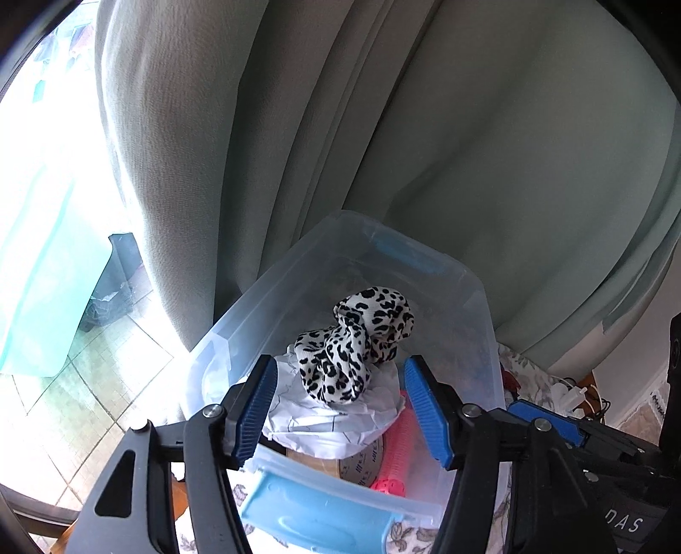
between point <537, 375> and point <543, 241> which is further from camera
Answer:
Point <537, 375>, it's more distant.
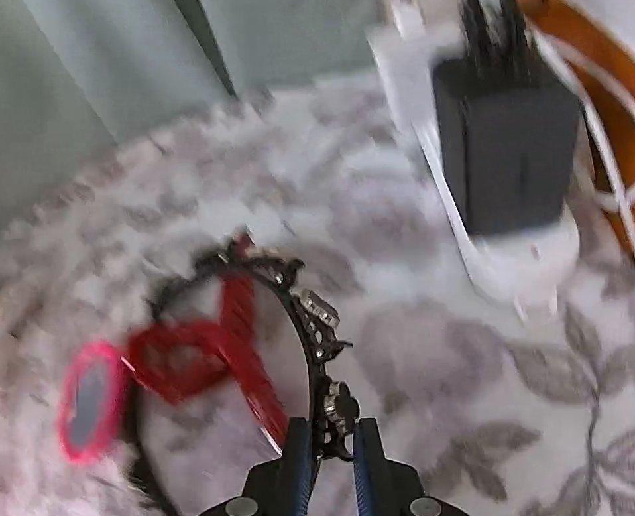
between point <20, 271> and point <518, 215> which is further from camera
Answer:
Point <20, 271>, it's more distant.
